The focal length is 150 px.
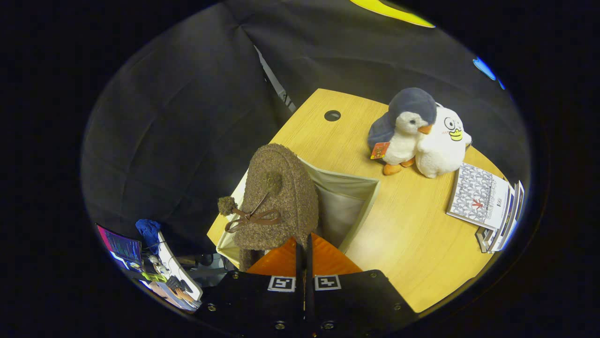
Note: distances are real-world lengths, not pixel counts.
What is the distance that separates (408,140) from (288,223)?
27.9 centimetres

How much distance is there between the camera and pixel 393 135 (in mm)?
264

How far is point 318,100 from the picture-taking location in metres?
0.545

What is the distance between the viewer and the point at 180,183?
0.625 meters

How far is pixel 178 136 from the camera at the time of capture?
19.24 inches

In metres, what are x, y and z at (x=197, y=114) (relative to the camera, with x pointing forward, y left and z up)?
(0.502, 0.470, 0.303)

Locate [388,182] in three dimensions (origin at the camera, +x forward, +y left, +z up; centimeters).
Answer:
(35.5, -21.4, -2.3)

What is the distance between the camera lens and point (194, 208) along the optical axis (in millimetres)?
781

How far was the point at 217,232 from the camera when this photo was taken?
0.446 meters

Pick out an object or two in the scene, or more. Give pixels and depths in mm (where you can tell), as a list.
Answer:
- open box (356, 197)
- worktop (413, 234): 283 mm

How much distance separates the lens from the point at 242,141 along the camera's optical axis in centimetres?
78.5

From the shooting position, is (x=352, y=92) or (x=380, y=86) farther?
(x=352, y=92)

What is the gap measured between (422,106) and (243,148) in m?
0.850

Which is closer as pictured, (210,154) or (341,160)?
(341,160)

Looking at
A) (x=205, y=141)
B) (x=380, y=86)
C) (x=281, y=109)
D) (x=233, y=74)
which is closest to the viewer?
(x=380, y=86)

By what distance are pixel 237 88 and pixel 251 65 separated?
148 millimetres

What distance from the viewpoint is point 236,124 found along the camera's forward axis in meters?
0.689

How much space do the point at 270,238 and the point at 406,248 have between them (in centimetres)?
34.7
